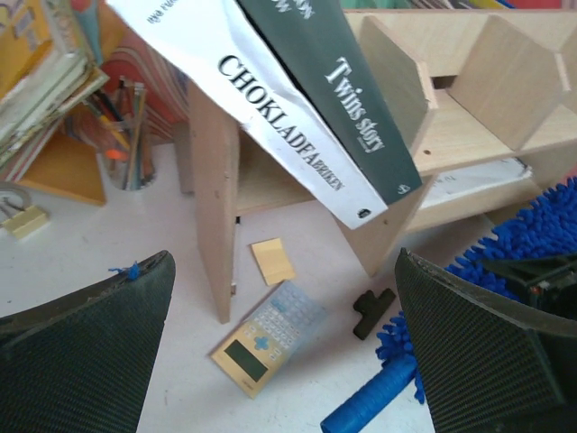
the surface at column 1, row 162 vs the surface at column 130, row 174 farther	The surface at column 130, row 174
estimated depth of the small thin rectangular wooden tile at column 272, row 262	22.8 inches
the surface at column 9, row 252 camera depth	20.9 inches
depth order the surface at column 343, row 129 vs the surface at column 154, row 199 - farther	The surface at column 154, row 199
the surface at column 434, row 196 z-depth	21.3 inches
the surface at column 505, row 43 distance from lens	16.9 inches
